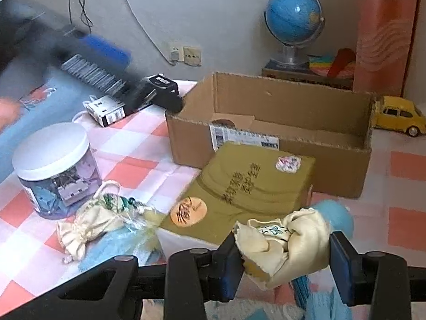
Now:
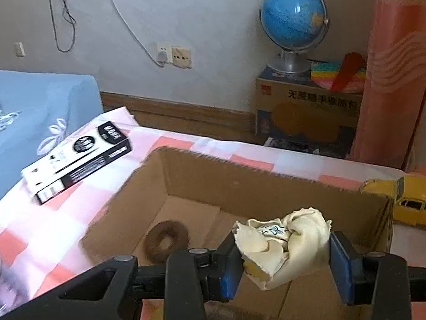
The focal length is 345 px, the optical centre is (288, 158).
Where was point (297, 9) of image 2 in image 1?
[297, 9]
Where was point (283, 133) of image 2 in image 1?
hidden
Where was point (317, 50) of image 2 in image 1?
[314, 45]
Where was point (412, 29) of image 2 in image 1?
[392, 17]
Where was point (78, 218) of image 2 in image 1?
[141, 131]
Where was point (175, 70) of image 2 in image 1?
[186, 68]
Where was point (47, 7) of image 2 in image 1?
[64, 11]
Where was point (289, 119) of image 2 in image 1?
hidden
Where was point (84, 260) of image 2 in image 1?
[149, 152]
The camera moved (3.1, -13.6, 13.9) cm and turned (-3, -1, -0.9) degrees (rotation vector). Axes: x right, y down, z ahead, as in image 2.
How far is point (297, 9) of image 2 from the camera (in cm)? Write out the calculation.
Match in image 1: (297, 9)
Lens distortion: too large to triangulate
Estimated depth ≈ 90.5 cm
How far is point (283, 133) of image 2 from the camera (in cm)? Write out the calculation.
Match in image 1: hidden, so can't triangulate
Estimated depth ≈ 110.4 cm
